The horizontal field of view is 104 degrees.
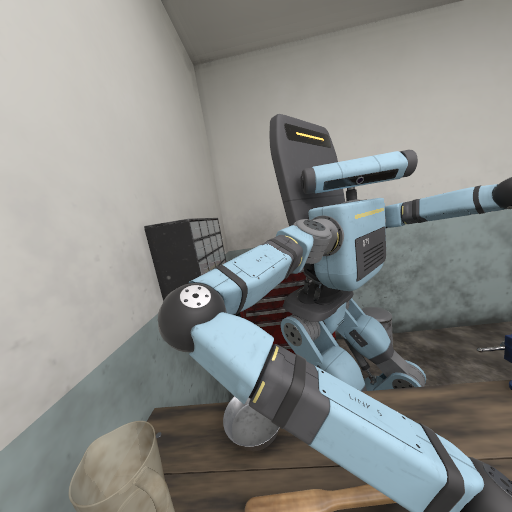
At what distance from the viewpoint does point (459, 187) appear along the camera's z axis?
5.502ft

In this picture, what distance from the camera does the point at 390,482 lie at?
0.209m

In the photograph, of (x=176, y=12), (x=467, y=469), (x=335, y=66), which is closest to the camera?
(x=467, y=469)

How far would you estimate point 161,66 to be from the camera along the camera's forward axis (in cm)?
101.3

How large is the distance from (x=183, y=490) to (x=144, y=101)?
3.929 ft

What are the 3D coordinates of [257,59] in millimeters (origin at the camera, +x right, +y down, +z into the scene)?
(12, -1562, 1588)

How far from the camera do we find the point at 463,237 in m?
1.752

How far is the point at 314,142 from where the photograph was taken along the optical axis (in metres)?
0.836

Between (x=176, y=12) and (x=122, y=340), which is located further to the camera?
(x=176, y=12)

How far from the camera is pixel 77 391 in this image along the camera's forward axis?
0.398 m

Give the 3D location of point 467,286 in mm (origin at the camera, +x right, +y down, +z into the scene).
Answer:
(1939, 280, 1832)

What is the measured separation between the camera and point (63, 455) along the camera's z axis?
360 mm

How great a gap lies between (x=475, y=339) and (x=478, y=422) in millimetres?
1961

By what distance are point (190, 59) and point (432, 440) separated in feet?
7.578

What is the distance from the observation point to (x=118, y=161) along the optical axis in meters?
0.608

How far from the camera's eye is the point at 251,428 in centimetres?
48.5

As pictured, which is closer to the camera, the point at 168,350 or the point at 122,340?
the point at 122,340

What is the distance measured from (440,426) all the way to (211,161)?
6.405 ft

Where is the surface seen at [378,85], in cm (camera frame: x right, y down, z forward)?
(96.3, -134.1, 157.2)

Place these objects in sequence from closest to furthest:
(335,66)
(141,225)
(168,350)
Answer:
1. (141,225)
2. (168,350)
3. (335,66)

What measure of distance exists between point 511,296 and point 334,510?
2.676m

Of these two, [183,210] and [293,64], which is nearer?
[183,210]

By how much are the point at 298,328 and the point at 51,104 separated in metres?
0.977
